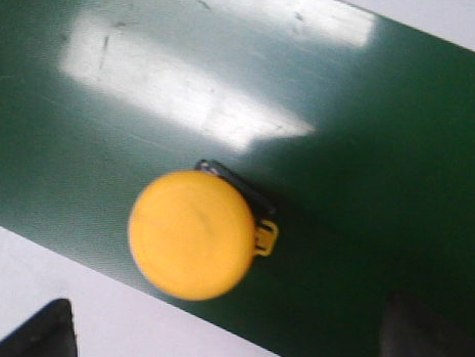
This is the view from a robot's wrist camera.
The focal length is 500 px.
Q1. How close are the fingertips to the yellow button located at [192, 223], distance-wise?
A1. 4.8 centimetres.

